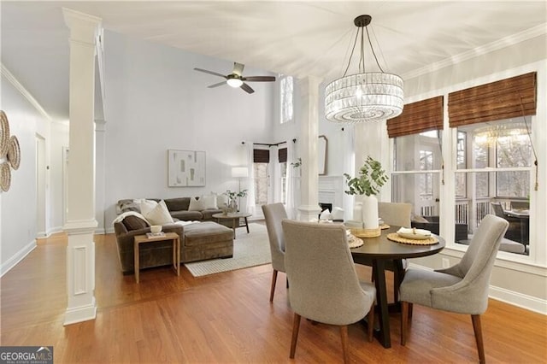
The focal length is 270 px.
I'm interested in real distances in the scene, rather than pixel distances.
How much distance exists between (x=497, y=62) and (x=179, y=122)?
22.0 ft

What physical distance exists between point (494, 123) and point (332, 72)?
6.56ft

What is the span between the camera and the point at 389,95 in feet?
7.89

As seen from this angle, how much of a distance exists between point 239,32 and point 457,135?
2842 mm

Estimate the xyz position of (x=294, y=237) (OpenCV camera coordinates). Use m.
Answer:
(0.14, 0.36, 1.78)

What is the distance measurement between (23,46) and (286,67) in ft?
9.61

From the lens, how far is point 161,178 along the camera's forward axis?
23.6ft

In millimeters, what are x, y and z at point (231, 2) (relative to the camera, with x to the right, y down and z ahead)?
(-347, -1474, 2244)

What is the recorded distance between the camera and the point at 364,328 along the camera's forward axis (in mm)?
2326

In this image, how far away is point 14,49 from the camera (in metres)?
2.99

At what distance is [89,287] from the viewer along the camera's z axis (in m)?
2.44

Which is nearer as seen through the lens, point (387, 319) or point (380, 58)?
point (387, 319)

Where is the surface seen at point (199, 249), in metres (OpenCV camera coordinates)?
(-1.12, 1.02, 4.16)

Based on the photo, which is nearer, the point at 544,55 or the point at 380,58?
the point at 544,55

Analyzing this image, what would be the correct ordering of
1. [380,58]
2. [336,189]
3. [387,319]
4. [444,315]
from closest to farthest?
[387,319] < [444,315] < [380,58] < [336,189]

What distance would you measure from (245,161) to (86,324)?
6.48 m

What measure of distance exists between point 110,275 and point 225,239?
62.9 inches

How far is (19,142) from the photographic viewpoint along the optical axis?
415 centimetres

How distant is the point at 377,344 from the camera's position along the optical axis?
2.09 m

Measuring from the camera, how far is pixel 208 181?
7.88 m

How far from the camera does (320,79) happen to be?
157 inches

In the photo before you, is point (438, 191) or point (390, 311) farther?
point (438, 191)

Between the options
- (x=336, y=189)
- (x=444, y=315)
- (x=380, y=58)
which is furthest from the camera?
(x=336, y=189)
